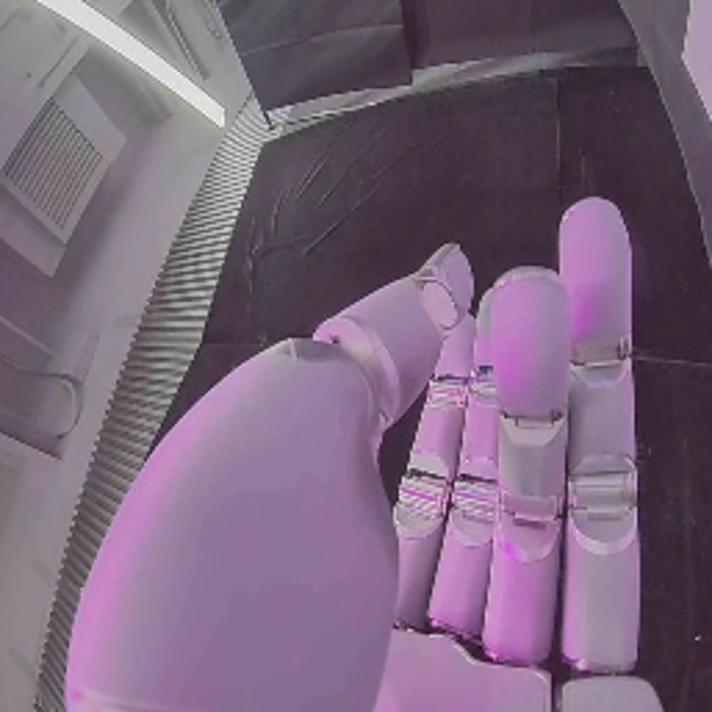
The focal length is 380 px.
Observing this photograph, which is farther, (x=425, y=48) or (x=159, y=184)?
(x=159, y=184)

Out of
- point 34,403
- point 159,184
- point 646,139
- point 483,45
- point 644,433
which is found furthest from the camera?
point 159,184

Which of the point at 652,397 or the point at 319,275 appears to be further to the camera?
the point at 319,275

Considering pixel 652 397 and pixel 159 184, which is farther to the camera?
pixel 159 184

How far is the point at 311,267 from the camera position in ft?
3.415

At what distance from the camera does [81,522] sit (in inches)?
51.96

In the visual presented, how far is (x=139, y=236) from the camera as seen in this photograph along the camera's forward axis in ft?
5.962

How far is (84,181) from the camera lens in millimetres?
1726

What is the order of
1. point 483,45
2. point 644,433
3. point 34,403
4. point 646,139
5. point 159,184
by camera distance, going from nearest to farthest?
point 644,433
point 646,139
point 483,45
point 34,403
point 159,184

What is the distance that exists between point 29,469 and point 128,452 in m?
0.630

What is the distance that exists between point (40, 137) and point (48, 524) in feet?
5.082

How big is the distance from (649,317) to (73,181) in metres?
2.455

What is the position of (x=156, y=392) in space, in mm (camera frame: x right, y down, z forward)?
(-742, 94, 1293)

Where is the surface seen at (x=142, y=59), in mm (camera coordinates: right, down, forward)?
(-916, -1066, 1339)

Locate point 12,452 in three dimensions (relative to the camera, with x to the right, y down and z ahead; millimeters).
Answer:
(-1540, 299, 1250)

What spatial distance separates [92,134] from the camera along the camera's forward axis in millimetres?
1743

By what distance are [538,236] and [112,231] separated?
2.061 metres

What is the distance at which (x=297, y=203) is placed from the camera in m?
1.183

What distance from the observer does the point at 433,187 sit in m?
0.937

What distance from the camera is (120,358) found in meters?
1.594

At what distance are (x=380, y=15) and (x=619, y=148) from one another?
0.695m

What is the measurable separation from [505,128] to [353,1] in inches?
20.37

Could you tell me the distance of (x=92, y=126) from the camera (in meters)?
1.736
